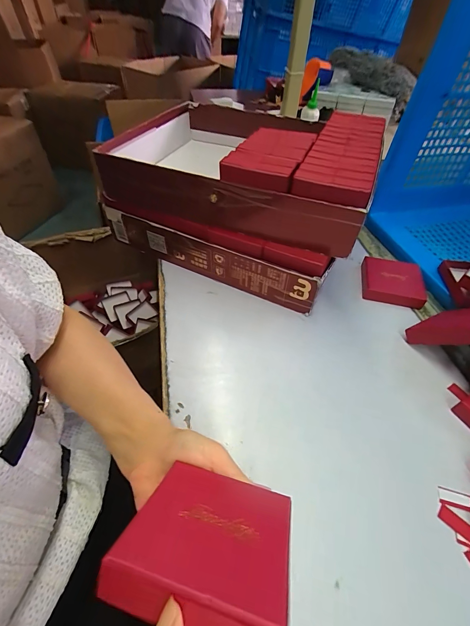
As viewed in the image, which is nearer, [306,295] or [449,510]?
[449,510]

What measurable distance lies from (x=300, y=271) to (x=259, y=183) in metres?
0.127

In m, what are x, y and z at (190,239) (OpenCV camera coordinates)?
(-0.070, -0.116, 0.466)

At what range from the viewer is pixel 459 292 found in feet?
1.485

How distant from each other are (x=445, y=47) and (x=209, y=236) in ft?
1.432

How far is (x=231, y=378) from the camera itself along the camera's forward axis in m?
0.383

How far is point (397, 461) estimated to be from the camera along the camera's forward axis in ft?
1.055

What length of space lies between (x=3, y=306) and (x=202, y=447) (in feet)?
0.602

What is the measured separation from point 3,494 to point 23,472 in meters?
0.015

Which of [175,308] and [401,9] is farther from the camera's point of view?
[401,9]

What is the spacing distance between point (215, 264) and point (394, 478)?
364 millimetres

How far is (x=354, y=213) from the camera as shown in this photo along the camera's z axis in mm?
350

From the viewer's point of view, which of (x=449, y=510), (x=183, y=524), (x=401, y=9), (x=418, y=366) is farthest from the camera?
(x=401, y=9)

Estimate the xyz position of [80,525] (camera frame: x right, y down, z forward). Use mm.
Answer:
(-151, 208, 289)

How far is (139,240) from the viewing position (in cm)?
53.7

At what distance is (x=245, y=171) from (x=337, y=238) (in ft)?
0.471

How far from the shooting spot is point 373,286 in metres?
0.471

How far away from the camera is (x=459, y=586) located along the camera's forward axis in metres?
0.259

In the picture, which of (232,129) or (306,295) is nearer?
(306,295)

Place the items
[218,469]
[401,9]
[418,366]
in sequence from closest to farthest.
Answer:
[218,469] → [418,366] → [401,9]

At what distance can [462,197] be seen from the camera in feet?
2.092

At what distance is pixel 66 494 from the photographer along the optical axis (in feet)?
1.010

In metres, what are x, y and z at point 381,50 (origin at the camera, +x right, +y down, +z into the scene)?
(0.728, -1.306, 1.471)
